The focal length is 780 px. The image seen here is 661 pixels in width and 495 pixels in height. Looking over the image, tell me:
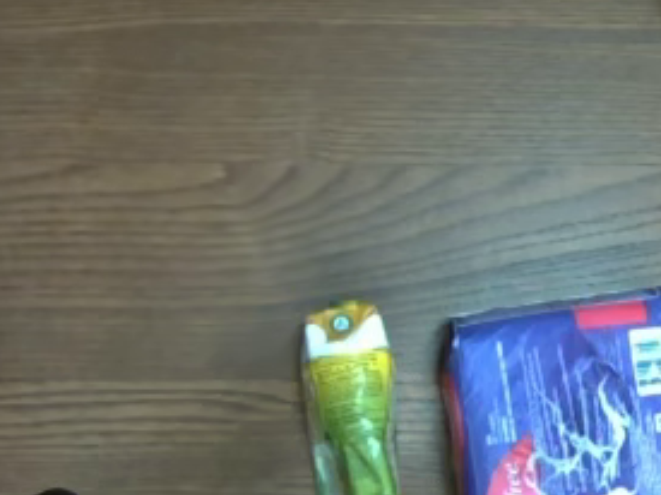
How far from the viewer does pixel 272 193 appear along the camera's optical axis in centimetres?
46.3

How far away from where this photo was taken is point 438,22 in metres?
0.476

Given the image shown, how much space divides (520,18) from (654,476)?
282 mm

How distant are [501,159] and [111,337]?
9.42 inches

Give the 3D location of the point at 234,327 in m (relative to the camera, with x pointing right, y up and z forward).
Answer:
(-0.051, -0.044, 0.449)

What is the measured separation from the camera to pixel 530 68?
1.523 feet

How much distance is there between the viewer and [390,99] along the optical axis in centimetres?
46.8

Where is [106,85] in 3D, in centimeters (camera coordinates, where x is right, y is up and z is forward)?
(-12.6, 9.4, 48.6)

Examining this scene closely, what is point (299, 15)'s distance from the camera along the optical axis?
48.5 centimetres

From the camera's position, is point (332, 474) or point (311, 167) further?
point (311, 167)

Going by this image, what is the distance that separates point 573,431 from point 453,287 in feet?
0.374

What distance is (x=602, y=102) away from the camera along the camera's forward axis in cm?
45.5

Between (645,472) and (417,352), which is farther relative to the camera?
(417,352)

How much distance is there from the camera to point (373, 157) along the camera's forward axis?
462mm

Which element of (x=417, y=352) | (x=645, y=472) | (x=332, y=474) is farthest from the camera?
(x=417, y=352)

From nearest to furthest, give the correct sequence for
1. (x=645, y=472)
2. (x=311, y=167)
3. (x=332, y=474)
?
(x=645, y=472) < (x=332, y=474) < (x=311, y=167)

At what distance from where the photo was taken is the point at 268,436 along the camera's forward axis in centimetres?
43.5

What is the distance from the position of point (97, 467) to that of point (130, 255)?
0.114 m

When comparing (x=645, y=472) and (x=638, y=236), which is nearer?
(x=645, y=472)

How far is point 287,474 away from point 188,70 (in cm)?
23.9

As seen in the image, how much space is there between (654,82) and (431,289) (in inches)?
7.46

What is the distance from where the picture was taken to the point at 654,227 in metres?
0.436

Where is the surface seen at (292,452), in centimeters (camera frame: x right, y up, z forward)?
(-1.9, -11.1, 43.2)
